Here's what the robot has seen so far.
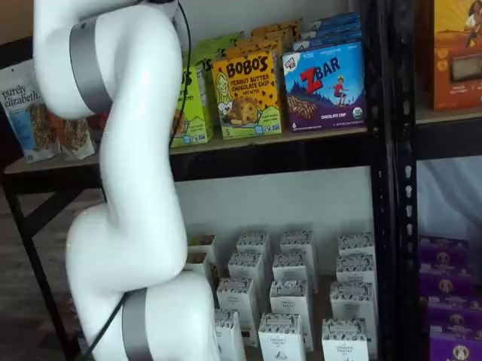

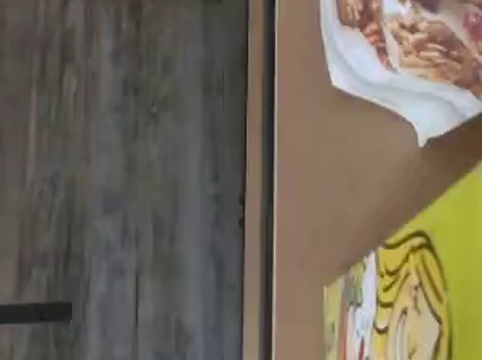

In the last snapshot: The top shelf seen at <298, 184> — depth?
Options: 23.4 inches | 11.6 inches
11.6 inches
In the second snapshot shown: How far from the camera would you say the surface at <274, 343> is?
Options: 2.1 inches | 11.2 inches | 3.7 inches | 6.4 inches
11.2 inches
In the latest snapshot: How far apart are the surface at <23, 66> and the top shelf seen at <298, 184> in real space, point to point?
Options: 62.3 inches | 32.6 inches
32.6 inches
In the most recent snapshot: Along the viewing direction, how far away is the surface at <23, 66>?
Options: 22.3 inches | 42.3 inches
42.3 inches
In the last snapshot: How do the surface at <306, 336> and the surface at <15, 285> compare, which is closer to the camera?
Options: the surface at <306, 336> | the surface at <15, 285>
the surface at <306, 336>
